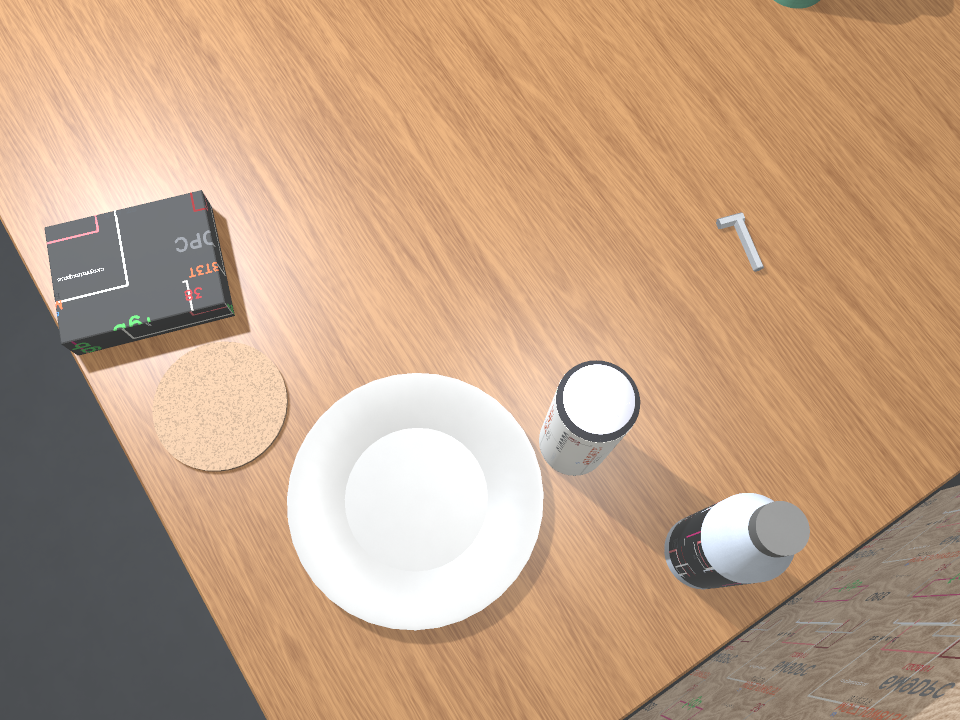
What depth would a depth sensor at the camera report for the bottle seen at (736, 542) in centimeters?
48.7 centimeters
What depth would a depth sensor at the camera report for the spot at pixel (259, 415) in centimeters?
64.4 centimeters
What depth would a depth sensor at the camera report for the hex key seen at (743, 236) in centimeters?
69.3 centimeters
What depth would a depth sensor at the camera report for the spot at pixel (442, 437) in centimeters?
64.2 centimeters
What depth would a depth sensor at the camera report for the coaster seen at (220, 406) in centimeters?
64.6 centimeters
What depth would a depth sensor at the camera report for the plate seen at (415, 501) in centimeters?
62.7 centimeters
